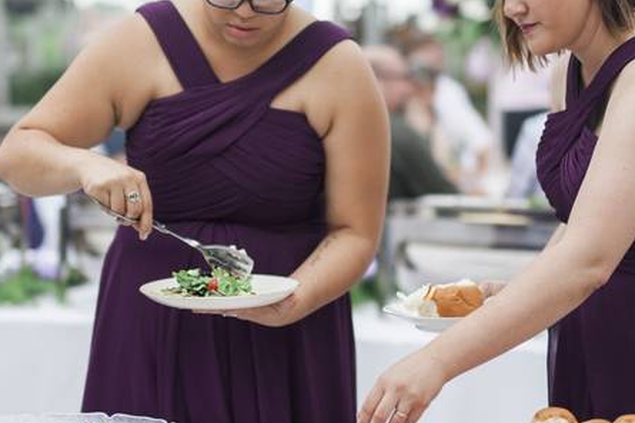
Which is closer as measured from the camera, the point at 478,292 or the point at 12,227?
the point at 478,292

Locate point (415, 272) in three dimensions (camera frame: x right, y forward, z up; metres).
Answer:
(0.21, 3.22, -0.13)

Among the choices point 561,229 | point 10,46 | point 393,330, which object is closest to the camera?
point 561,229

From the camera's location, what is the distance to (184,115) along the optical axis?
223cm

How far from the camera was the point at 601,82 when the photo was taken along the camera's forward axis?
195 centimetres

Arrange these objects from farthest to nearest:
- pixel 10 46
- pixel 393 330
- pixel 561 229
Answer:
pixel 10 46 → pixel 393 330 → pixel 561 229

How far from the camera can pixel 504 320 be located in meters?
1.68

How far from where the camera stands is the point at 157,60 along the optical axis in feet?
7.41

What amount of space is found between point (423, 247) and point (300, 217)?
95 cm

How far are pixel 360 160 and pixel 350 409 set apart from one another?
0.38 meters

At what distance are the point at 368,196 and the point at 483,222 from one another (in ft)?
2.99

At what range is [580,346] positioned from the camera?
2107 mm

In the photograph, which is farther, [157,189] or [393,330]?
[393,330]

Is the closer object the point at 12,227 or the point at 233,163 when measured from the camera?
the point at 233,163

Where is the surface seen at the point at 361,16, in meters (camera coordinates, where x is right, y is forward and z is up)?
(0.32, 11.06, 1.42)

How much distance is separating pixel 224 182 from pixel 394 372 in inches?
27.5

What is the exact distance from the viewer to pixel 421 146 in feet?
13.3

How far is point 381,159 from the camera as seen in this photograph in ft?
7.39

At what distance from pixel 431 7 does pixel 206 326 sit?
4.55 metres

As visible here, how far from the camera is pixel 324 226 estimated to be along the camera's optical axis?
2.31 metres

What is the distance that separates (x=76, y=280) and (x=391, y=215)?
0.79 m

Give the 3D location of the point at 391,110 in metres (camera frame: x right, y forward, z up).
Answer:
(0.23, 4.79, 0.32)

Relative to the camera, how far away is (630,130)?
177 centimetres
